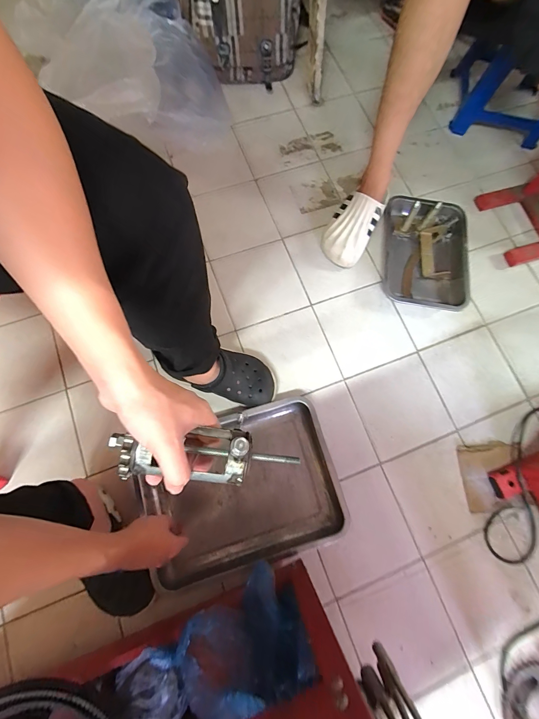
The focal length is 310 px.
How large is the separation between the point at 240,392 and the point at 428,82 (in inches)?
27.31

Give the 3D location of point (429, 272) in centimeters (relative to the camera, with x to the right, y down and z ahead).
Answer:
(39.6, -21.5, 77.7)

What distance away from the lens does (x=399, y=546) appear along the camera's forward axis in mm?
635

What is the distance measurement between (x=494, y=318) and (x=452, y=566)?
0.560 meters

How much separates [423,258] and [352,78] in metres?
0.615

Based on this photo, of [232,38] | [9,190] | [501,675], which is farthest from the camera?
[232,38]

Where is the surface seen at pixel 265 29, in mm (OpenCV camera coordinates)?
(-9, -829, 790)

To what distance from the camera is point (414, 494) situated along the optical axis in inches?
26.19

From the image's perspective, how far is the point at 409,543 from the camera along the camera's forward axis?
0.637 metres

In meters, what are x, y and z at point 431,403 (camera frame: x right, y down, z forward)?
(0.367, 0.099, 0.714)

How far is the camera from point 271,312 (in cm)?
76.5

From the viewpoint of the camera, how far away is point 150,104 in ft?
2.048

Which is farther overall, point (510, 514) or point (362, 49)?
point (362, 49)

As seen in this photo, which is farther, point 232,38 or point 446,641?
point 232,38

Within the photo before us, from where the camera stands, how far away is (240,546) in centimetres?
63.0

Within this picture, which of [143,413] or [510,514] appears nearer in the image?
[143,413]

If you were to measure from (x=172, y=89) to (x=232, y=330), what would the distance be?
0.603 m

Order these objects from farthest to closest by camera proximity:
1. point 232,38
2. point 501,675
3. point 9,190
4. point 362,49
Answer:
point 362,49 > point 232,38 > point 501,675 > point 9,190

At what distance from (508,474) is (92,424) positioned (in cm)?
89.2

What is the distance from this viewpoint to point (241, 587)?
568 mm

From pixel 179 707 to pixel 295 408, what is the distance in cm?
51.0

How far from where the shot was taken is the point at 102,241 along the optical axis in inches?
9.94

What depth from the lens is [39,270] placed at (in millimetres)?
223
